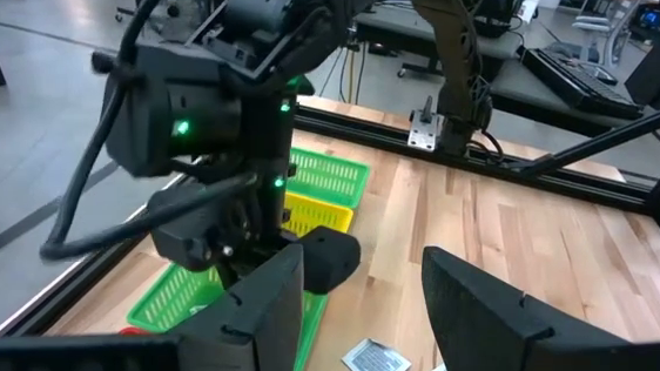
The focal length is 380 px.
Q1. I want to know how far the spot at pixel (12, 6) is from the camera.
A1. 3921 millimetres

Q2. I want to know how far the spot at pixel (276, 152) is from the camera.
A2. 264 millimetres

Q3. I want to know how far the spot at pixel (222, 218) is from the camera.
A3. 237 millimetres

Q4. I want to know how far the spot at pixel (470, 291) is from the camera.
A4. 76 millimetres

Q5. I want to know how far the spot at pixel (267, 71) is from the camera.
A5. 229 millimetres

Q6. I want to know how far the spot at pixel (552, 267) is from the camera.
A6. 515 millimetres

